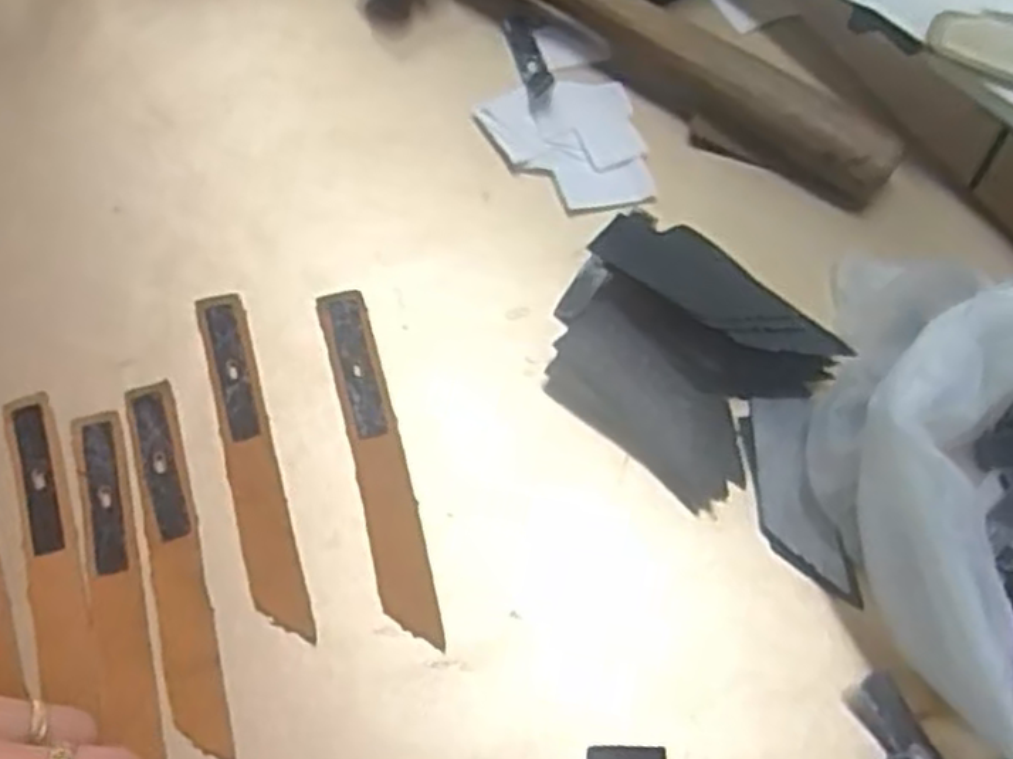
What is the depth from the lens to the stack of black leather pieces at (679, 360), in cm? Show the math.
Edges: (602, 230), (807, 396)
Physical size across the view: about 8.7 cm
Size in the image = sqrt((807 - 602)^2 + (396 - 230)^2) = 264 px
Focal length: about 980 px
Distance from the camera = focal length * physical size / size in the image = 980 * 8.7 / 264 = 32.3 cm
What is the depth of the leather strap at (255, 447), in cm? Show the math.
Edges: (211, 298), (289, 633)
Physical size across the view: about 11.3 cm
Size in the image = sqrt((289 - 211)^2 + (633 - 298)^2) = 344 px
Distance from the camera = focal length * physical size / size in the image = 980 * 11.3 / 344 = 32.2 cm
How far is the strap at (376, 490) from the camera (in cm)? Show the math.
Edges: (341, 291), (417, 638)
Physical size across the view: about 11.7 cm
Size in the image = sqrt((417 - 341)^2 + (638 - 291)^2) = 355 px
Distance from the camera = focal length * physical size / size in the image = 980 * 11.7 / 355 = 32.3 cm
